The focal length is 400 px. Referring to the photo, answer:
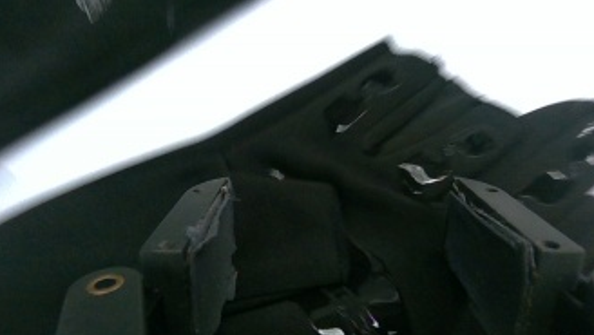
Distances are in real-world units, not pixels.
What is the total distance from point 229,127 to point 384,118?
0.05m

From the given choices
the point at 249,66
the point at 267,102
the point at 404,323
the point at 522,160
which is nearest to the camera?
the point at 404,323

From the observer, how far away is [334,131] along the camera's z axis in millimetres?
119

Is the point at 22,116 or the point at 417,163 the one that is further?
the point at 22,116

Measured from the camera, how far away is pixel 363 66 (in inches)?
5.52

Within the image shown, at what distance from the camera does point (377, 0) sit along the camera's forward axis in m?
0.17

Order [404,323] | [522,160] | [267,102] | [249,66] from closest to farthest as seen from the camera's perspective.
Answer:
[404,323] → [522,160] → [267,102] → [249,66]

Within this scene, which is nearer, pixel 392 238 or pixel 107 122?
pixel 392 238

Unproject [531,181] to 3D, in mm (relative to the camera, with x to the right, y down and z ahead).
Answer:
(63, 4, 103)

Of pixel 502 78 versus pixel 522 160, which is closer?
pixel 522 160

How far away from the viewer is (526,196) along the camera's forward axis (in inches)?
3.97

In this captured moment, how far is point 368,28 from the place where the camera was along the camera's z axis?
0.16 metres

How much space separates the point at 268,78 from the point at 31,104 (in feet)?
0.27

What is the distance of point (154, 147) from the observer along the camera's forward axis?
13.5 cm

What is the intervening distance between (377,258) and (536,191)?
4.7 centimetres

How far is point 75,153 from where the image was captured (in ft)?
0.44

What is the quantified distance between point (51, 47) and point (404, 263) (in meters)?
0.14

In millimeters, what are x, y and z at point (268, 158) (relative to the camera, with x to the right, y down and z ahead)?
(-8, -2, 112)

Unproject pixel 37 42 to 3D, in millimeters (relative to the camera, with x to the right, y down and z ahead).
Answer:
(-91, -44, 142)

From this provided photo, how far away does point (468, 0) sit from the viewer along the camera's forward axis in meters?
0.17

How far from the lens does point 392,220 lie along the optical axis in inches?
3.95

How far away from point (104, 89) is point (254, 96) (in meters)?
0.06

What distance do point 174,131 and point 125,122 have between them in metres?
0.02
